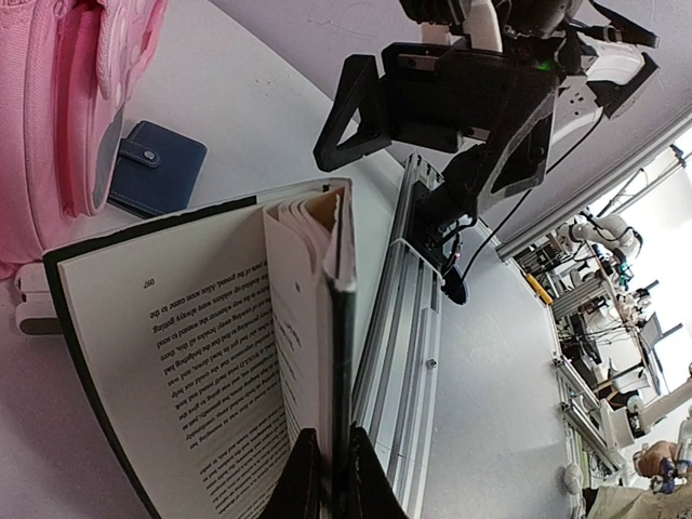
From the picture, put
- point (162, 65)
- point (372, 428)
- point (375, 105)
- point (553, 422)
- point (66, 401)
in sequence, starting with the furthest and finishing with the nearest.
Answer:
point (553, 422), point (162, 65), point (372, 428), point (375, 105), point (66, 401)

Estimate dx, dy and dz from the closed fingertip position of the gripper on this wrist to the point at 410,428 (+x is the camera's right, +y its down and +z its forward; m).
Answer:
(0.070, 0.117, 0.228)

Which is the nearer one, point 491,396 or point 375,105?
point 375,105

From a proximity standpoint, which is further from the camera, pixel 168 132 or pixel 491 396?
pixel 491 396

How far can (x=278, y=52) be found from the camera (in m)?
0.654

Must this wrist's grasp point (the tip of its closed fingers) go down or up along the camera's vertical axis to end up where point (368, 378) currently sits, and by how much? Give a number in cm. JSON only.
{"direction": "down", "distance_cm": 6.6}

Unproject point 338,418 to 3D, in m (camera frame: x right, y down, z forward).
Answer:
(0.000, 0.034, 0.071)

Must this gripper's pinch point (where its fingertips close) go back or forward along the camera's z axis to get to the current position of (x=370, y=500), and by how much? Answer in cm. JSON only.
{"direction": "back", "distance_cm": 3.4}

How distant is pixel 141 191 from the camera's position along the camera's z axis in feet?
0.874

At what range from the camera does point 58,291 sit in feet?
0.271

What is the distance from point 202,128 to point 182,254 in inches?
12.20

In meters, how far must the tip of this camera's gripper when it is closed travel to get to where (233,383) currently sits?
0.064

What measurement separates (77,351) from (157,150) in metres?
0.255

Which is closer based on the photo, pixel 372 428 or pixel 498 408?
pixel 372 428

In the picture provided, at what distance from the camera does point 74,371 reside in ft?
0.577

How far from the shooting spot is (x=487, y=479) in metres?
0.356

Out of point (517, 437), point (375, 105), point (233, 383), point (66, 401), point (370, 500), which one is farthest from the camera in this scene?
point (517, 437)

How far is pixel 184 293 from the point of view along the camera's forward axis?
0.391 feet

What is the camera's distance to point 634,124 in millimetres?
558

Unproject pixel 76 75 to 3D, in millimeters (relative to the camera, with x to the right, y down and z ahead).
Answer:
(-109, -74, 115)

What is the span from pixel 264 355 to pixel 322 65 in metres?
0.635

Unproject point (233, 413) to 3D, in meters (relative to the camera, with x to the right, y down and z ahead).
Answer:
(-0.044, 0.069, 0.143)

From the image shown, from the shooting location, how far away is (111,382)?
3.86 inches

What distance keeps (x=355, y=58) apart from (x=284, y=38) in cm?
53.3

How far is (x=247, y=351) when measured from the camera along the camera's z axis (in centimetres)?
14.7

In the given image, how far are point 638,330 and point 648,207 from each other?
109.0 centimetres

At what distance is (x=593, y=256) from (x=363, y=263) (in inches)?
127.91
